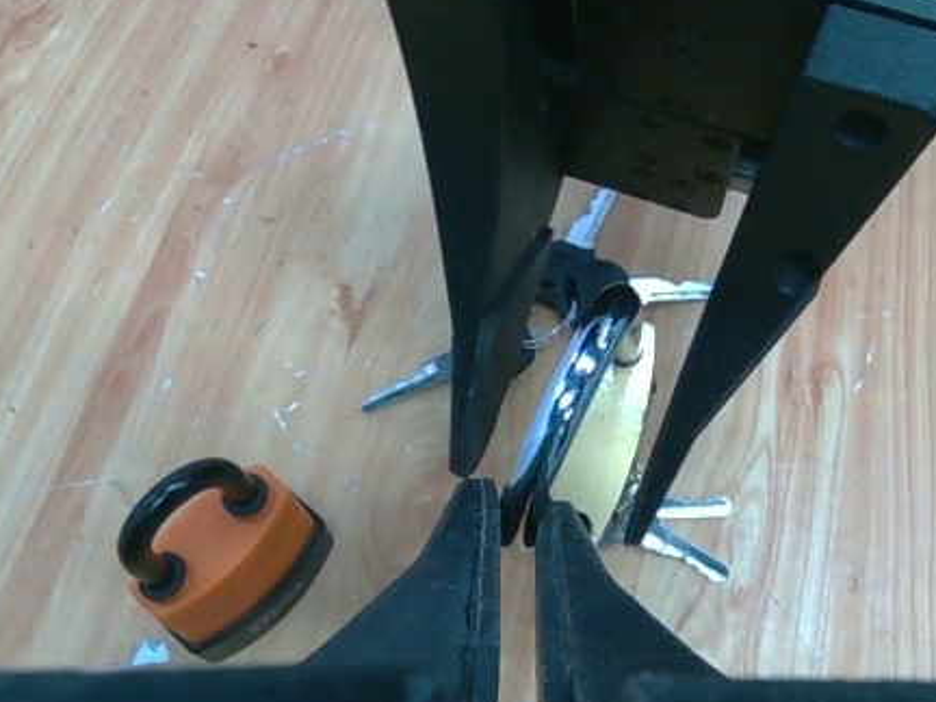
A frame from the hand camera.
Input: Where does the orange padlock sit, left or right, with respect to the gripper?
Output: left
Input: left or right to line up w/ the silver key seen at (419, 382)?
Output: left
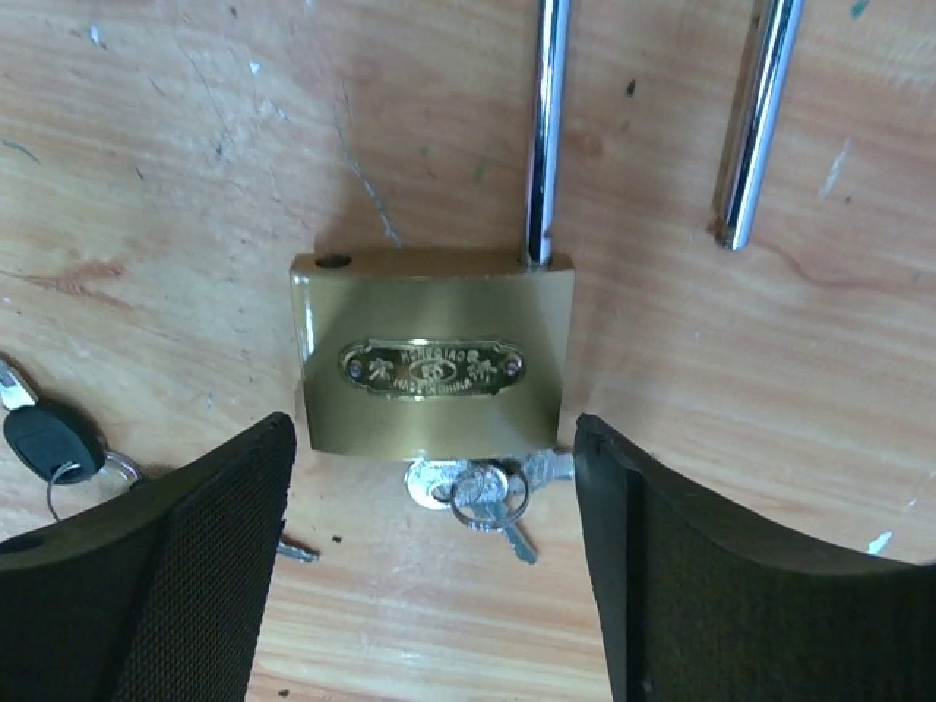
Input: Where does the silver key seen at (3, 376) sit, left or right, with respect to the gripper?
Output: left
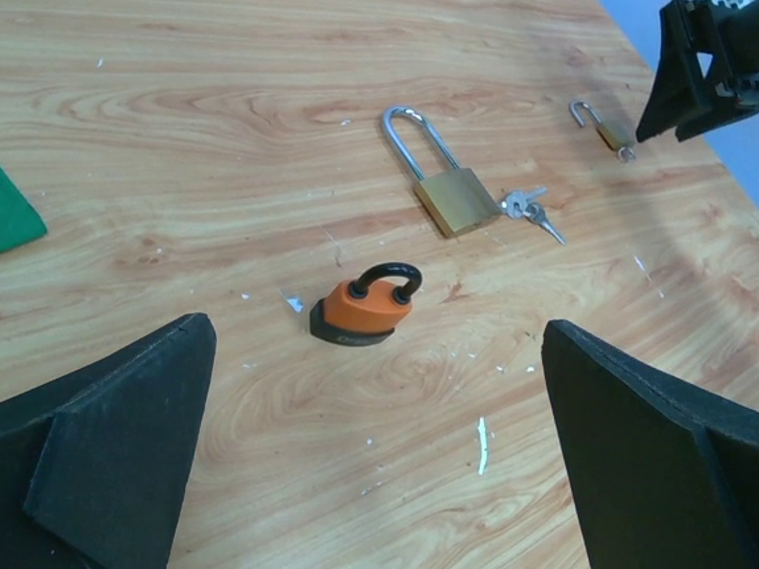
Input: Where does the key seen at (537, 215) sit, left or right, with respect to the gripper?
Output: right
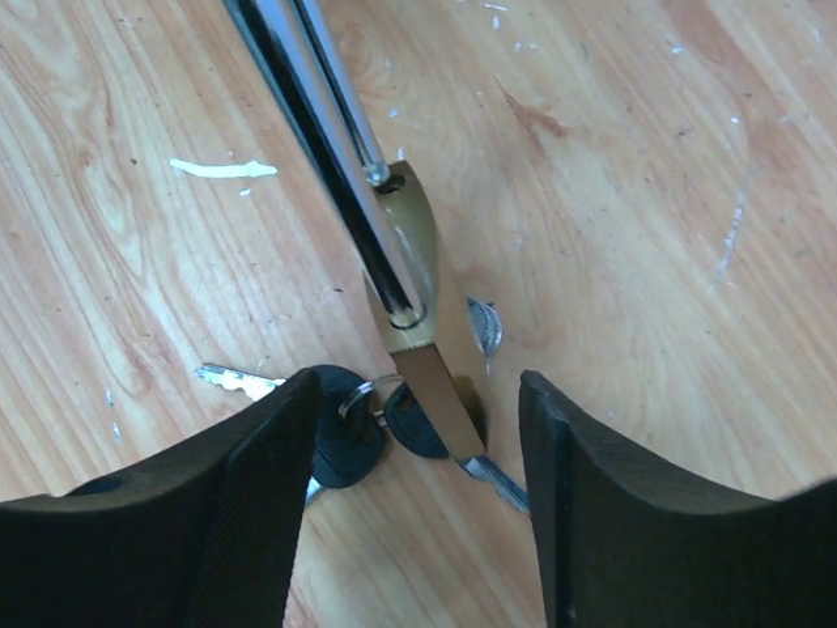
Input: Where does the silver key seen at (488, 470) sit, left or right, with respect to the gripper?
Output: right
